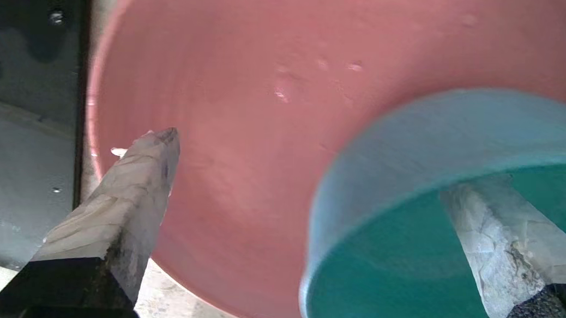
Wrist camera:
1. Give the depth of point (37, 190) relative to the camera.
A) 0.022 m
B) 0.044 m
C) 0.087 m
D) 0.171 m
D)
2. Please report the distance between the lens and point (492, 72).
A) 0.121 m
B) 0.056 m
A)
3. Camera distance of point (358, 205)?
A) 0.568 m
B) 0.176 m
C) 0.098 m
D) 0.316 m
C)
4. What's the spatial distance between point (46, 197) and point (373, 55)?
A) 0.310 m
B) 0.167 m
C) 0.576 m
B)
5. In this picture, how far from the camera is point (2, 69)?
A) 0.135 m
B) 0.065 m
A)
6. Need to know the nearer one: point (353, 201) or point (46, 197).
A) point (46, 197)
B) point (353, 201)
B)
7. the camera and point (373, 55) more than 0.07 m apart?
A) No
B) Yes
B)
